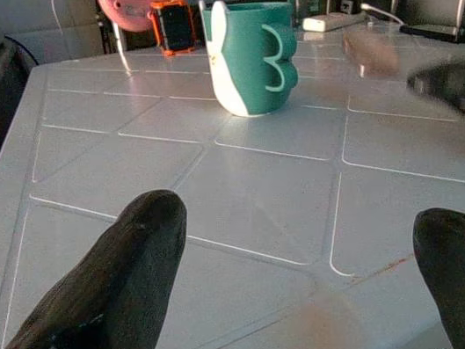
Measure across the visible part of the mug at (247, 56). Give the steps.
True size ≈ 8.1 cm
Edge pixels: (209, 62), (296, 50)
Size in pixels = √((296 − 209)² + (62 − 50)²) = 88 px
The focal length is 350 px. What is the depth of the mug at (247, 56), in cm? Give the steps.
Distance = focal length × true size / size in pixels = 350 × 8.1 / 88 = 32.2 cm
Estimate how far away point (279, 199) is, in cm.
22.0
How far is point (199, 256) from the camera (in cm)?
18.2
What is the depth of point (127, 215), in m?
0.08
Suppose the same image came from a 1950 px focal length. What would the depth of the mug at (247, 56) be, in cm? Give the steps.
Distance = focal length × true size / size in pixels = 1950 × 8.1 / 88 = 179.5 cm
